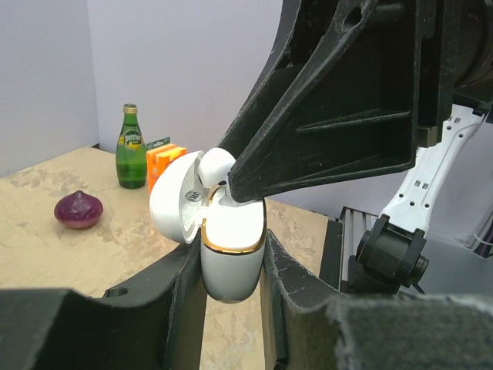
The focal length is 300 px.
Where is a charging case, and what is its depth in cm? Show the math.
Pixel: (183, 207)
Edge pixels: (170, 164), (259, 276)
Span in the image = sqrt((259 - 170)**2 + (276 - 164)**2) = 143 px
Physical span ~ 5.0 cm
Depth = focal length * physical span / span in the image = 300 * 5.0 / 143 = 10.5 cm
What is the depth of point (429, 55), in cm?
12.1
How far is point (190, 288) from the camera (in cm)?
8.9
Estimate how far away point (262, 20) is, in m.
0.626
